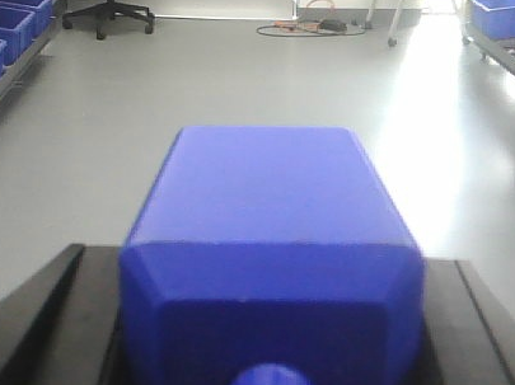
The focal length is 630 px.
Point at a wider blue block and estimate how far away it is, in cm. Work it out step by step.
Pixel: (272, 266)
Edges: (122, 306), (421, 309)
Apparent span = √((421 - 122)² + (309 - 306)²) = 299 px
True span ≈ 4.2 cm
Distance from the camera = focal length · true span / apparent span = 630 · 4.2 / 299 = 8.8 cm
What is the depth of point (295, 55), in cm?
370.4
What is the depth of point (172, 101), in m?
3.001
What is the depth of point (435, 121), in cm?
284.2
